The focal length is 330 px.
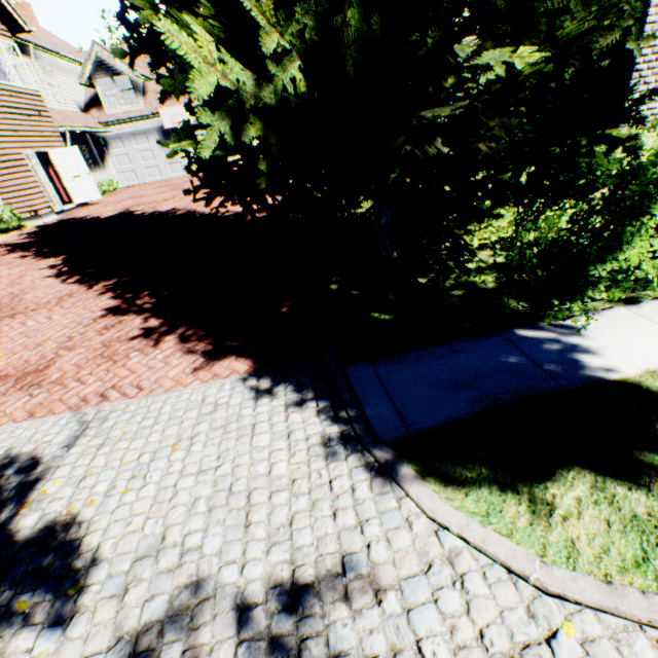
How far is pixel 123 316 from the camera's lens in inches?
245

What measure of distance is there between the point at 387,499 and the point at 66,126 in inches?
839

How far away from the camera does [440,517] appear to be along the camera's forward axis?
7.98ft

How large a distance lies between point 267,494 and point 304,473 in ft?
1.17

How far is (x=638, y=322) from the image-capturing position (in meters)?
4.00

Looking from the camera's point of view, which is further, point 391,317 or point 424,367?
point 391,317

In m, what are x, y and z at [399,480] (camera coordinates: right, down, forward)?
(0.58, 1.26, 2.73)

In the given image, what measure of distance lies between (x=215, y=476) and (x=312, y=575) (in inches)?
50.5

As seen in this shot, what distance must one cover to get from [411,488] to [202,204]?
1235 centimetres

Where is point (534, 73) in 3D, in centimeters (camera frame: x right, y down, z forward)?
(274, -342, 440)

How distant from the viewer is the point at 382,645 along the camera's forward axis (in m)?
1.94

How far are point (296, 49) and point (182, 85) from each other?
1199 mm

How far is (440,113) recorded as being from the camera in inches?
159

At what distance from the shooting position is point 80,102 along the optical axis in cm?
1947

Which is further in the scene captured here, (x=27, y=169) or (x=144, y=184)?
(x=144, y=184)

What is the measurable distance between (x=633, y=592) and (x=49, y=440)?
551 centimetres

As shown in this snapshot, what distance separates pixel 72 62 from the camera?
19.3 meters

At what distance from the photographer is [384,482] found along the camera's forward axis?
9.14ft

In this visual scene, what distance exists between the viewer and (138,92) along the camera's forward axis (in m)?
19.2

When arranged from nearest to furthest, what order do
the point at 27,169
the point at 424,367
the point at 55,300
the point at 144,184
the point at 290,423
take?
1. the point at 290,423
2. the point at 424,367
3. the point at 55,300
4. the point at 27,169
5. the point at 144,184

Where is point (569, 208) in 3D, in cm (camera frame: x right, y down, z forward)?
(246, -124, 337)

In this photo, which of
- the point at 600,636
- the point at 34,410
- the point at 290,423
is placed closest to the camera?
the point at 600,636

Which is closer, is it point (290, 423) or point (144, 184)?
point (290, 423)
